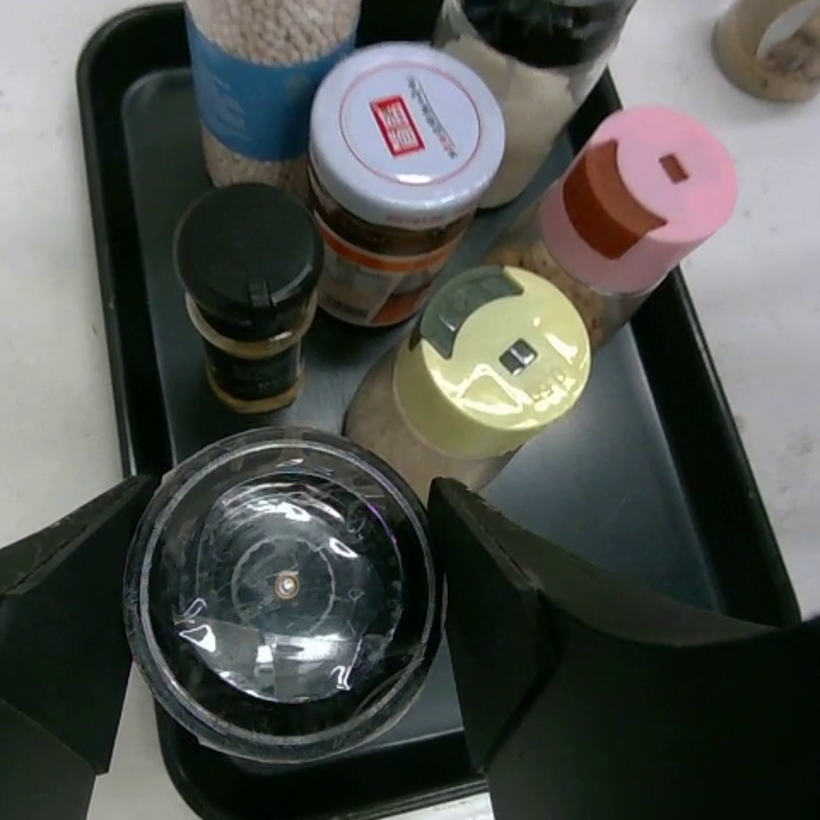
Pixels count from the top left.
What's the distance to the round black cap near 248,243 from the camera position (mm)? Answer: About 180 mm.
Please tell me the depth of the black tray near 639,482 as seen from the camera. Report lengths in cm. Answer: About 28 cm.
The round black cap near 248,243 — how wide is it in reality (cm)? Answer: About 4 cm.
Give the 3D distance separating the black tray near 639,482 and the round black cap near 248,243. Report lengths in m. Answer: About 0.20 m.
